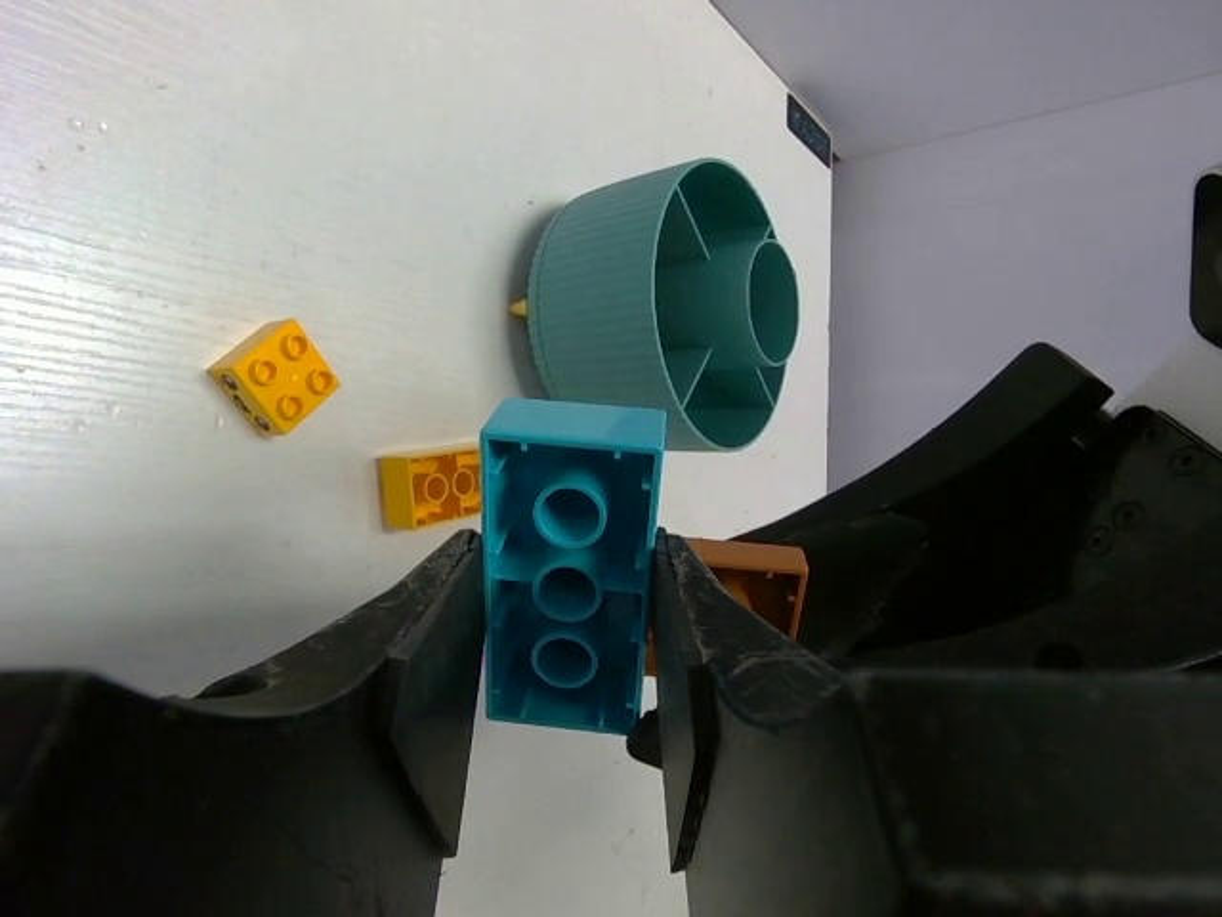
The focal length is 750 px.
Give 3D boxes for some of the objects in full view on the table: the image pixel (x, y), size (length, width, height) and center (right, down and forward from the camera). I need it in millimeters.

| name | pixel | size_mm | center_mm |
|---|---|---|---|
| yellow toy brick | [275, 377] | [33, 33, 22] | [-127, -30, 276] |

